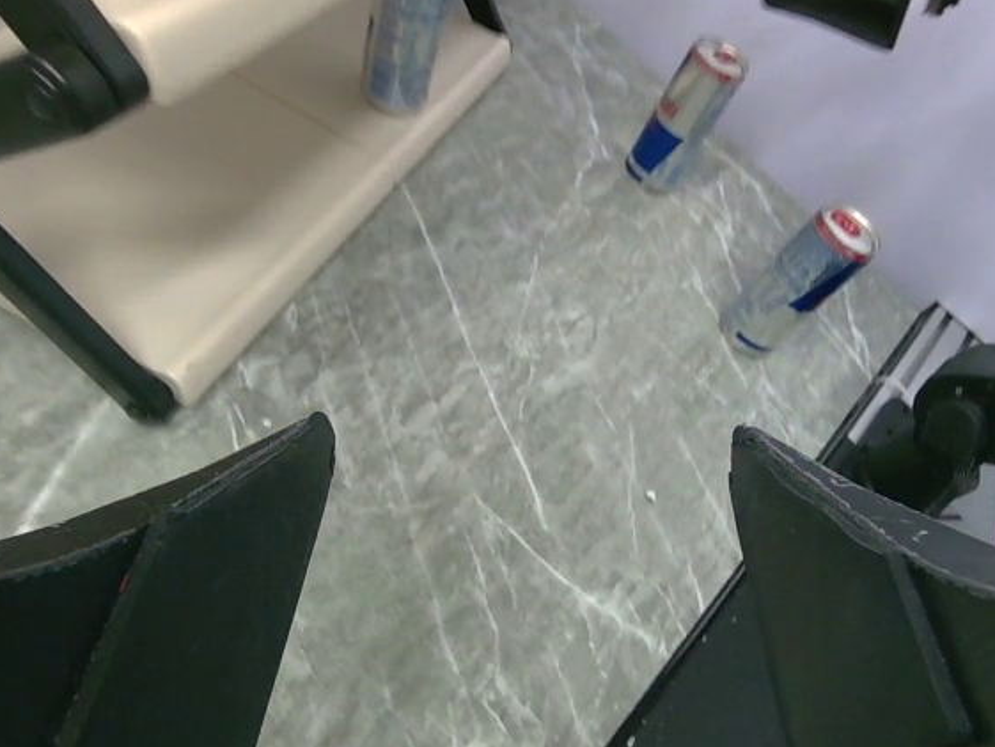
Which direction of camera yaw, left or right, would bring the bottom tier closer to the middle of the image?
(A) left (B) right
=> (A)
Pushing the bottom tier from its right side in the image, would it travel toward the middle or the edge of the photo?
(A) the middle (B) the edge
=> (B)
